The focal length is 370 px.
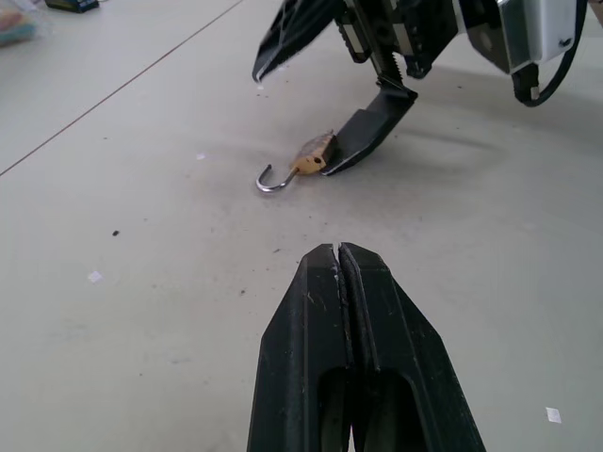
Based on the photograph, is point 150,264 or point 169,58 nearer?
point 150,264

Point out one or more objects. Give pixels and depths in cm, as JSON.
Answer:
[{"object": "small stiff padlock", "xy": [311, 158], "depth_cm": 20.9}, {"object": "table", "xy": [141, 283], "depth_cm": 16.3}]

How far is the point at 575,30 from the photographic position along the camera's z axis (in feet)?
0.527

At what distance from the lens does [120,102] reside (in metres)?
0.266

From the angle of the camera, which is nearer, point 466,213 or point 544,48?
point 544,48

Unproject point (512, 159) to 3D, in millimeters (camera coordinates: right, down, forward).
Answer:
(130, -42, 227)

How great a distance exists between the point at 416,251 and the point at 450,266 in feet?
0.054

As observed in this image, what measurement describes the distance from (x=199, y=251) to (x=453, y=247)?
0.402 ft

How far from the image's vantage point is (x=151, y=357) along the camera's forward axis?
0.140 metres

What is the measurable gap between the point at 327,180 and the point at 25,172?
17.4 centimetres

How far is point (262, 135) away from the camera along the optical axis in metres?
0.239

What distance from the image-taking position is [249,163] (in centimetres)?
22.0

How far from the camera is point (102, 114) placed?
254 millimetres

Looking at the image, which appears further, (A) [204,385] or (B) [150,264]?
(B) [150,264]

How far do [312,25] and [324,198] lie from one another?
83mm

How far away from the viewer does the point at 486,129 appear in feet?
0.807

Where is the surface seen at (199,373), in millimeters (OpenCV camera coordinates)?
(-37, 53, 136)

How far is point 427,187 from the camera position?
20.9 cm
